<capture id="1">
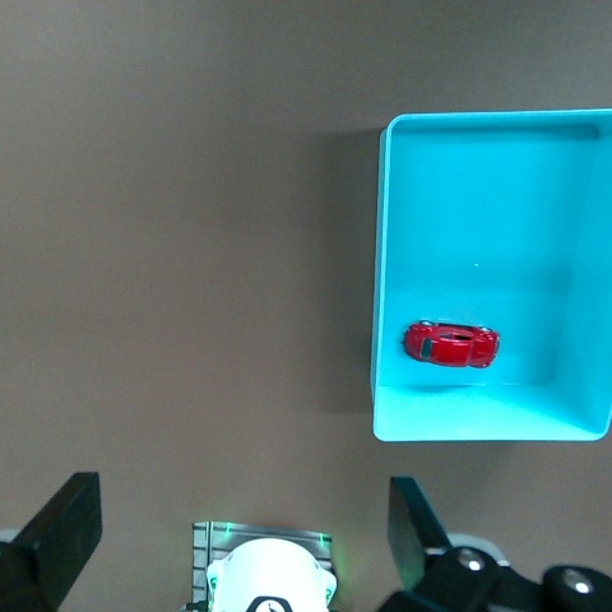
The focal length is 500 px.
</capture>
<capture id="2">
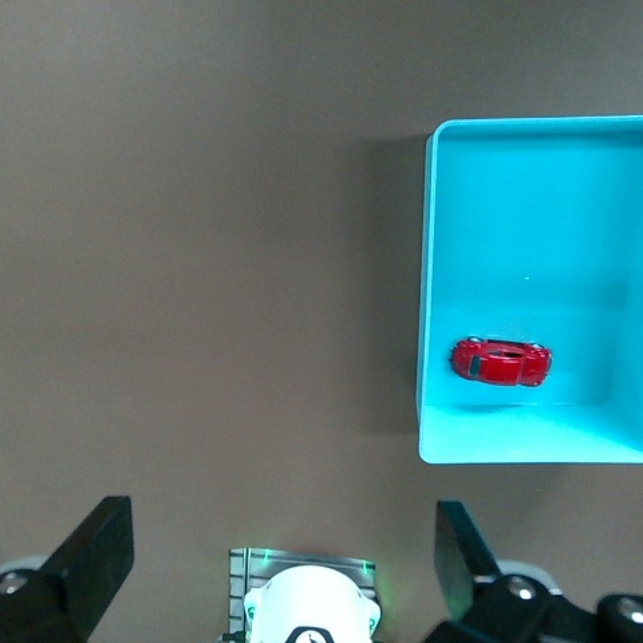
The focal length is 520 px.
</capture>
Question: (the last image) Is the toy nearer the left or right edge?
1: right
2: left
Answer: 1

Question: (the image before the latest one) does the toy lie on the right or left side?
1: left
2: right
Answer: 2

